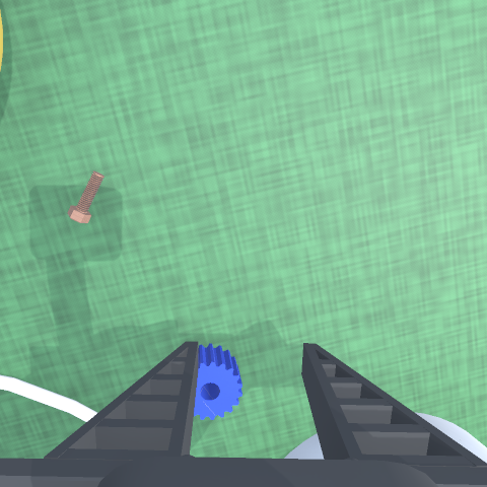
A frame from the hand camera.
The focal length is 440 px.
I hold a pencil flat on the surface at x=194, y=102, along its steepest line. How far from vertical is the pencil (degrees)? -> 90
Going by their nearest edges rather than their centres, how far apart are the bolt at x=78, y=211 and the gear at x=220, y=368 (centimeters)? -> 7.3
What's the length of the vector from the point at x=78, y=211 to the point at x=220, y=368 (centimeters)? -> 8.8
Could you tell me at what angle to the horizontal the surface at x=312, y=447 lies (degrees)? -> 83
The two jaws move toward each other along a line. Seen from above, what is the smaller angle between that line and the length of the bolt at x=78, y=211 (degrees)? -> 62
